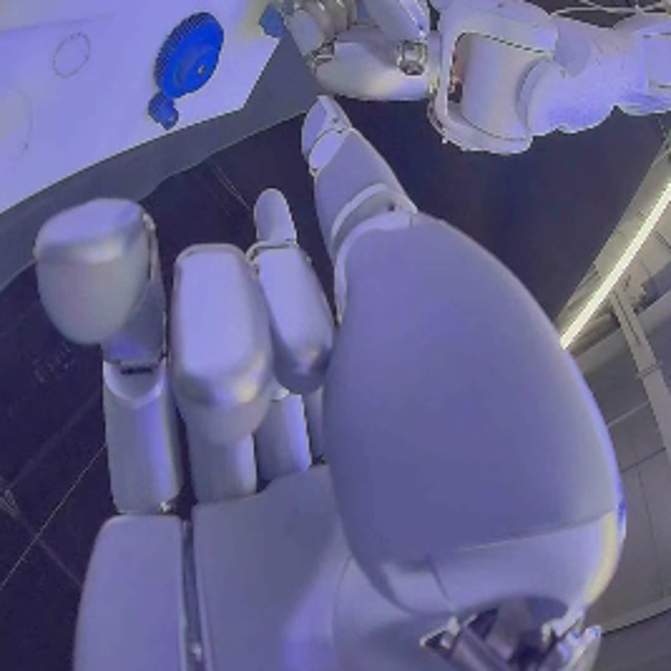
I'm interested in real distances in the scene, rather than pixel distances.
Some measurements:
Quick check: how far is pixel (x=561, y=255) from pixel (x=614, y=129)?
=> 451 millimeters.
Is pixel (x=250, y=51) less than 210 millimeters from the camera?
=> No.
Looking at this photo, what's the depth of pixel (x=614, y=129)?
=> 881 millimeters.
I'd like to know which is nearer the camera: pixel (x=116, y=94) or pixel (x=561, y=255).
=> Pixel (x=116, y=94).
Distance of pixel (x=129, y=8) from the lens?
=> 137 millimeters.
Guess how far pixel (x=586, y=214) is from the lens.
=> 1014 millimeters.
